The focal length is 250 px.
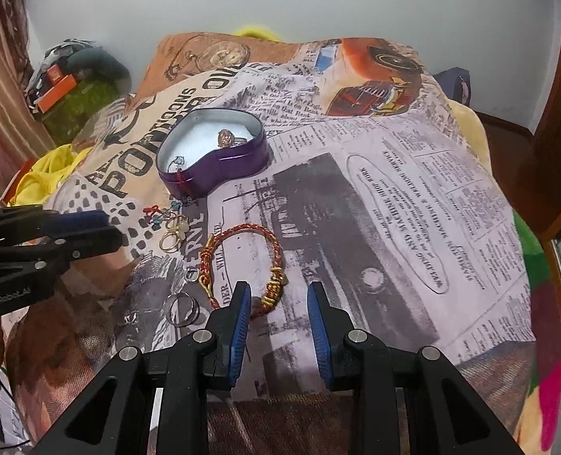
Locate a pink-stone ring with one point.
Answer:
(225, 139)

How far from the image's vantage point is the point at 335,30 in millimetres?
977

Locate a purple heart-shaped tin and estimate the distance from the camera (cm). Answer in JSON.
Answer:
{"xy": [223, 170], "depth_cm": 20.3}

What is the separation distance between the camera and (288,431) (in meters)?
0.087

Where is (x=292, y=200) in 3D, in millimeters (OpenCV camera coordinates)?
(9, -20, 181)

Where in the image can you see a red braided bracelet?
(243,233)

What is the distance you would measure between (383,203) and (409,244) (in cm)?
3.7

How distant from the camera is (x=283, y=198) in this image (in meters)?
0.185

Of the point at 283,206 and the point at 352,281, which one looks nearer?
the point at 352,281

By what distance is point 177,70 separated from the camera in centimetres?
46.7

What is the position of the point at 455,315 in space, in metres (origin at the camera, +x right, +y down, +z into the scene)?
(0.101, 0.050, 0.108)

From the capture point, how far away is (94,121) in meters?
0.847

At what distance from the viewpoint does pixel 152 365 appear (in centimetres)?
6.4

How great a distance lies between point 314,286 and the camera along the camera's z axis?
113mm

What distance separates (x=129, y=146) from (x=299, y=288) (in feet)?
0.880

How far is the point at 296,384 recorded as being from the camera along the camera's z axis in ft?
0.337

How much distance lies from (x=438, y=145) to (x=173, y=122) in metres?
0.296

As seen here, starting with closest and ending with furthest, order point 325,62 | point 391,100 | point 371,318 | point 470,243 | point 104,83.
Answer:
point 371,318 < point 470,243 < point 391,100 < point 325,62 < point 104,83

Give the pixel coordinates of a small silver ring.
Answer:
[175, 162]

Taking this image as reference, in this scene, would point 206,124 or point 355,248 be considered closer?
point 355,248

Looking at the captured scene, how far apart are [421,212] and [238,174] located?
0.152 metres
